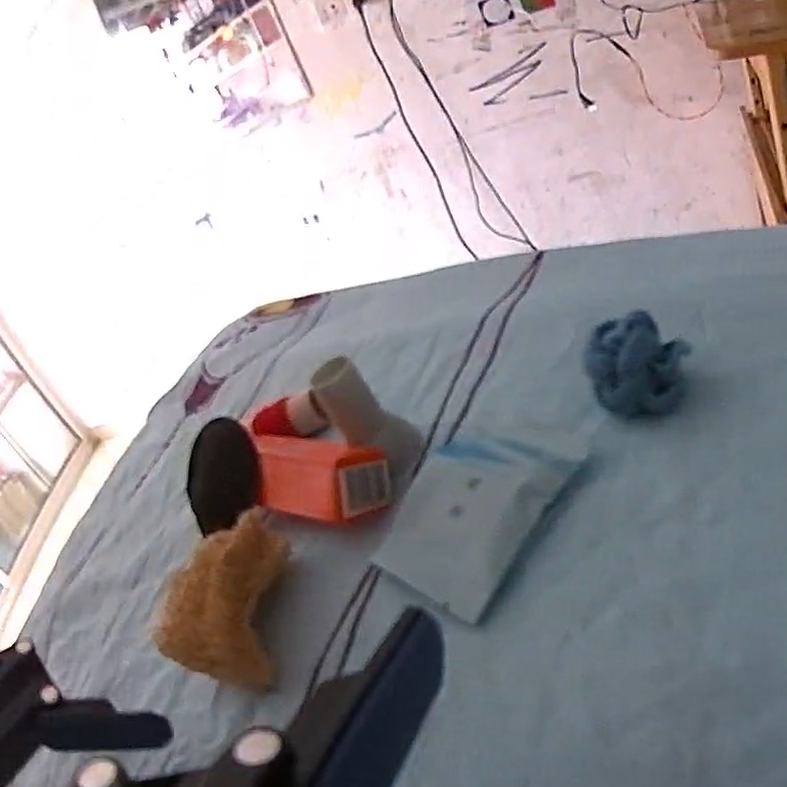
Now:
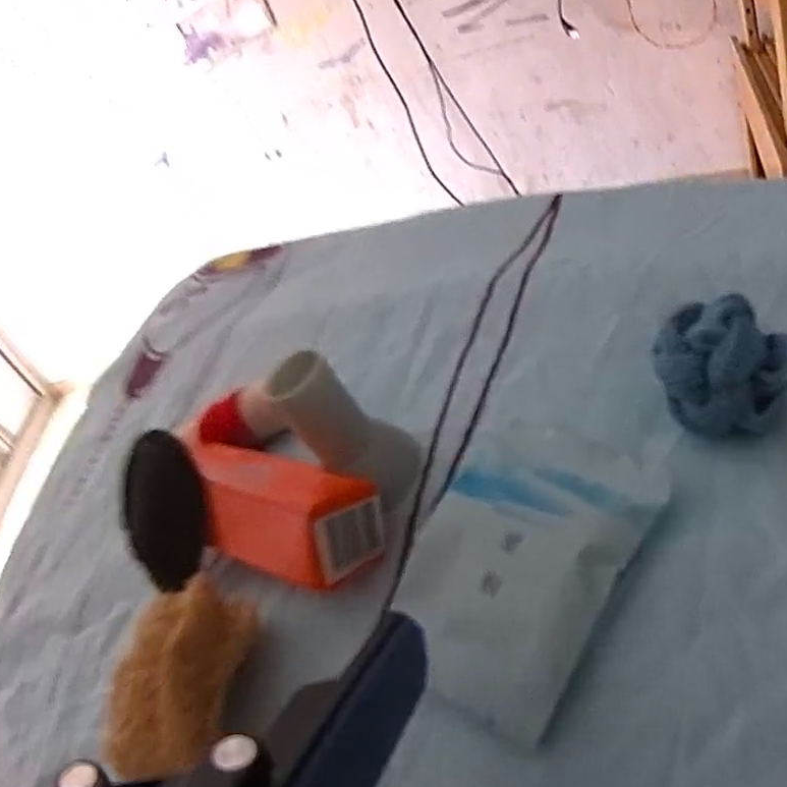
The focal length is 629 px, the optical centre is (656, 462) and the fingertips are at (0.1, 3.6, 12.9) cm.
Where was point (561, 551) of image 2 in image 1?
[506, 488]
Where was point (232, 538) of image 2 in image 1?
[275, 494]
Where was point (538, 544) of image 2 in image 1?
[491, 484]
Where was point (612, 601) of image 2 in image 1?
[540, 524]
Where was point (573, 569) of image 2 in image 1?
[513, 500]
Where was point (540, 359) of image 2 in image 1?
[512, 370]
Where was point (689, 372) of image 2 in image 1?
[602, 365]
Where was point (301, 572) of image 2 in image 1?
[326, 512]
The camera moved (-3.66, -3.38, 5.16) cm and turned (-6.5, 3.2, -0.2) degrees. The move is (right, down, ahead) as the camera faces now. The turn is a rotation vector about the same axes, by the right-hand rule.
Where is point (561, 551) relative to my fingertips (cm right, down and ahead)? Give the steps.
Match in image 1: (506, 488)
Lens distortion: small
Without the rotation = (506, 488) rotated by (6.5, -3.2, 0.2) degrees = (468, 416)
Shift in y = 416 − 551 = -135 px
Pixels from centre = 416 − 462 = -46 px
Depth = (focal length × move down − pixels from centre × move ahead) / shift = (629 × (-3.38) − (-46) × 5.16) / (-135) = (-2126.02 − (-237.36)) / (-135) = -1888.66 / (-135) = 14.0 cm
Right of the camera = (x − centre x) × depth / focal length = (561 − 656) × 14.0 / 629 = -2.1 cm
Down from the camera = (y − centre y) × depth / focal length = (551 − 462) × 14.0 / 629 = 2.0 cm
Offset = (right, down, depth) − fingertips = (-2.1, 2.0, 14.0) − (0.1, 3.6, 12.9) = (-2.2, -1.6, 1.1) cm
Between the fingers? maybe
